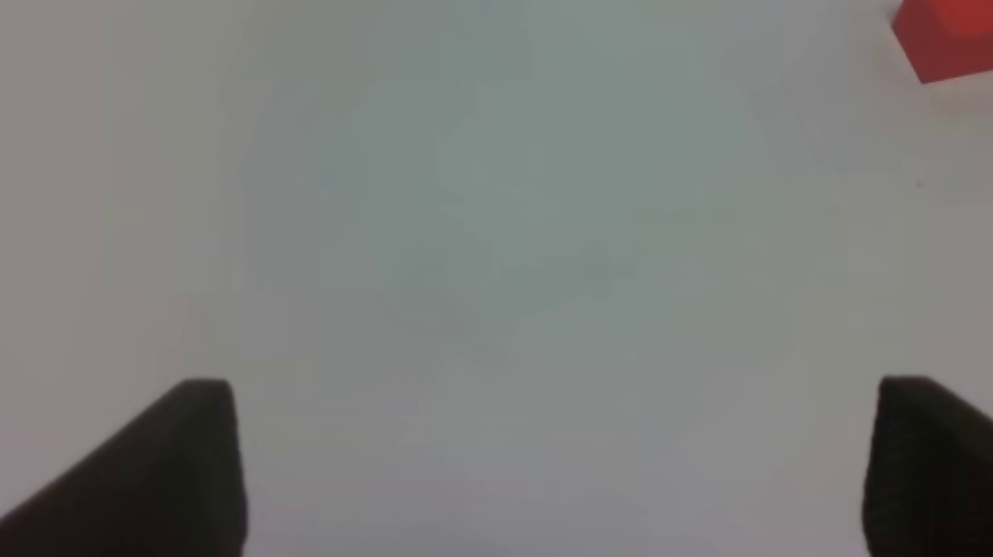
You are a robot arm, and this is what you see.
Q: how much left or right till im lined up with the red block seen at (x=957, y=20)
Report lengths in inches. Just the number. Positive means right.
A: +7.5
Q: After going 28 in forward, am I still short of the red block seen at (x=957, y=20)? True or false?
A: false
